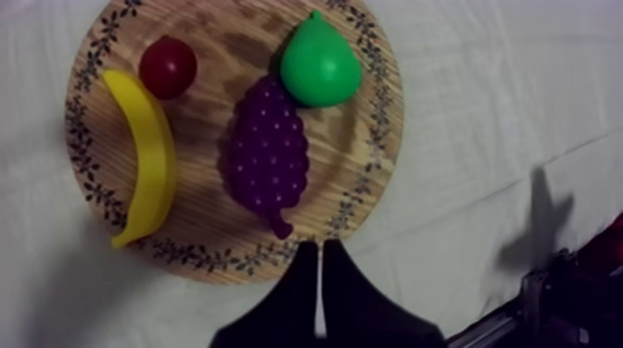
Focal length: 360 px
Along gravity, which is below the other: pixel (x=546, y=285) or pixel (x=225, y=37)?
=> Pixel (x=225, y=37)
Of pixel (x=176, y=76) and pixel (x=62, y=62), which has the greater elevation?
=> Pixel (x=176, y=76)
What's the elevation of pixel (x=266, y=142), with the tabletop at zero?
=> Around 4.9 centimetres
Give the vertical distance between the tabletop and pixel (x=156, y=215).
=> Around 3.5 centimetres
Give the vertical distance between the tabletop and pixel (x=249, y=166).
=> Around 5.0 centimetres
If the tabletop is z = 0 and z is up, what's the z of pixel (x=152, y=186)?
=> Around 4.1 centimetres
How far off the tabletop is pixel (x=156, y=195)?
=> Around 4.0 centimetres
